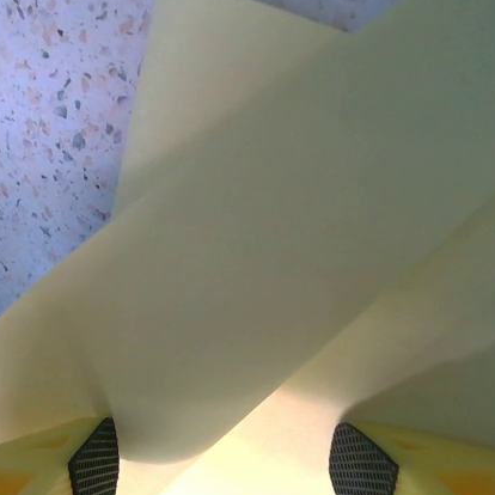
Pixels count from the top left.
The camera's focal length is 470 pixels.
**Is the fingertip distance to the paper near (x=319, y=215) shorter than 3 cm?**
No

